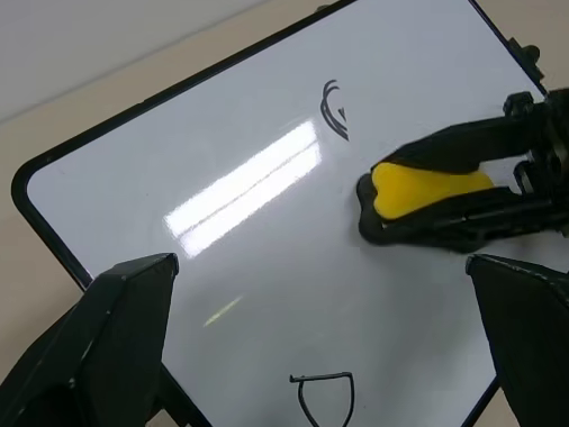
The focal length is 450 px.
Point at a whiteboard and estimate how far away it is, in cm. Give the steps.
Position in the image: (226, 173)
Edge pixels: (217, 67), (476, 400)
Span in pixels = √((476 − 217)² + (400 − 67)²) = 422 px
Real span ≈ 19.1 cm
Distance = focal length × real span / span in pixels = 450 × 19.1 / 422 = 20.4 cm
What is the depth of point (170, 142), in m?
0.18
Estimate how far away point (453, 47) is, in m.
0.26
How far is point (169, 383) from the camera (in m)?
0.16
